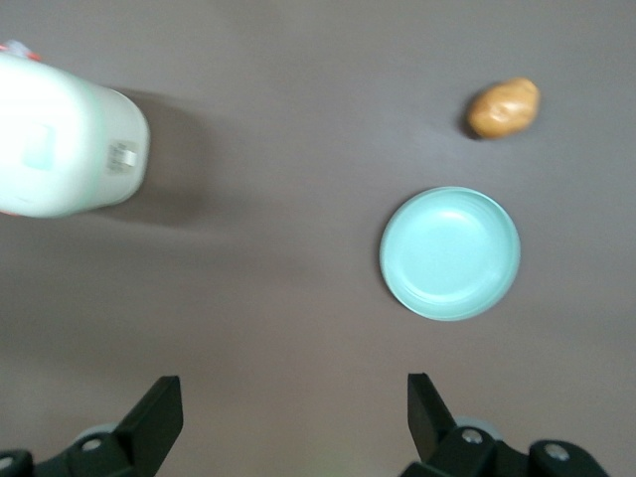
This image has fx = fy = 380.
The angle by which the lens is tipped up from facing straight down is 11 degrees.
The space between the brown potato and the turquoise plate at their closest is 2.8 inches.
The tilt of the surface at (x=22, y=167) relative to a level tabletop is 8 degrees.
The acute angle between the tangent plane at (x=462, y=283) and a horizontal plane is 1 degree.
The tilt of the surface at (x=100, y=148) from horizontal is 89 degrees.
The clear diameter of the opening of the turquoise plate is 7.3 inches.
